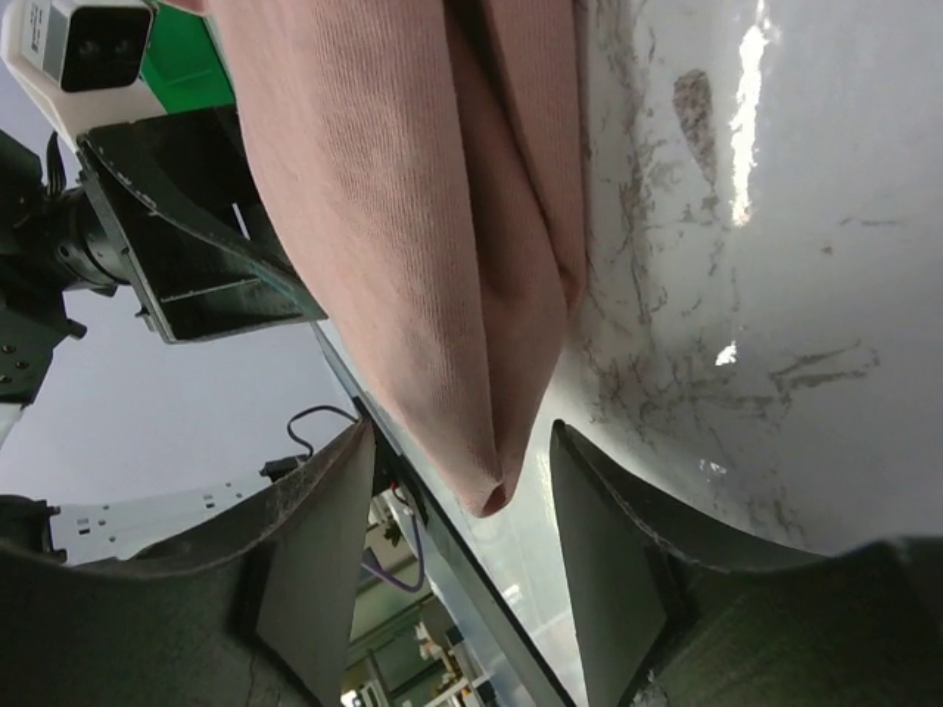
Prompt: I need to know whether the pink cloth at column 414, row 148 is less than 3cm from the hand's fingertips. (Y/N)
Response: N

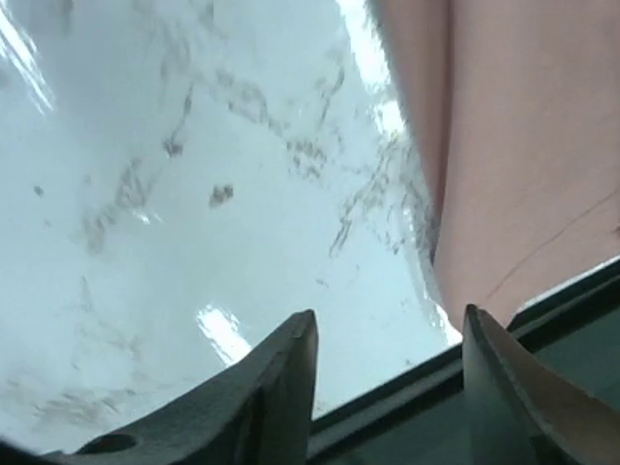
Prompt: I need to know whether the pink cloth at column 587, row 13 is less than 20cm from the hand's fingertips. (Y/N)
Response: Y

